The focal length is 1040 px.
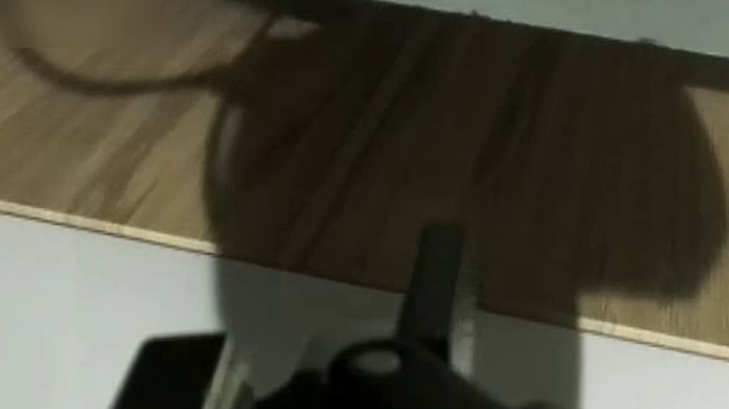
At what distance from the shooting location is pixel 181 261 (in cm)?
52.3

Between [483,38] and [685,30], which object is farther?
[483,38]

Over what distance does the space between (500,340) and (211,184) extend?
7.30 inches

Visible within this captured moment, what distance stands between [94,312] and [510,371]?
183 mm

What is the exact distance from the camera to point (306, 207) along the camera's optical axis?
569 millimetres

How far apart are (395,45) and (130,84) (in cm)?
18.5

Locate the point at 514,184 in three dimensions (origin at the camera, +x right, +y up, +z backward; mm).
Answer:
(87, 11, -600)

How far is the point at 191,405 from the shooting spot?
0.109 m

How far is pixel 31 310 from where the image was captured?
48.9 centimetres

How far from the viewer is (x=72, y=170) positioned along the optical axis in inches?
22.99

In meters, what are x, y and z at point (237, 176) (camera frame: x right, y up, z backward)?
(-0.067, 0.016, -0.589)

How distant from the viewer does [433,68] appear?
72.4 cm

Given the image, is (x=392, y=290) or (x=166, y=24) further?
(x=166, y=24)

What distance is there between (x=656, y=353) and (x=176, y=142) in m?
0.295

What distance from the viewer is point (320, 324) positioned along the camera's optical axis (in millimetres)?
486

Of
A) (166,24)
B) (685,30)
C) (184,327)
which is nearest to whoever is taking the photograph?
(685,30)

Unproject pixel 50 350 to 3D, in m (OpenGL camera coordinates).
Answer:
(-0.126, -0.059, -0.467)

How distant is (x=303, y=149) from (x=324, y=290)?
0.434ft

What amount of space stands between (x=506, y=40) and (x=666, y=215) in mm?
245

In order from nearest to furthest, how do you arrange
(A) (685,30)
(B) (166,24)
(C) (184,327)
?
(A) (685,30) < (C) (184,327) < (B) (166,24)

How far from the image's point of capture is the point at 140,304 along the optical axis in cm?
49.3

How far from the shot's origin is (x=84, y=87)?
0.666 metres
